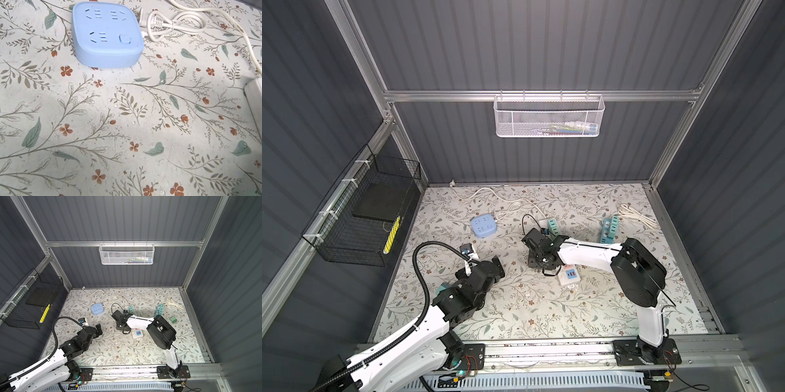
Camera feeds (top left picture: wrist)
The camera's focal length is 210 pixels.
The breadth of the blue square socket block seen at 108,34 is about 3.9 inches.
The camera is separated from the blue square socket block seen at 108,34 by 11.7 inches.
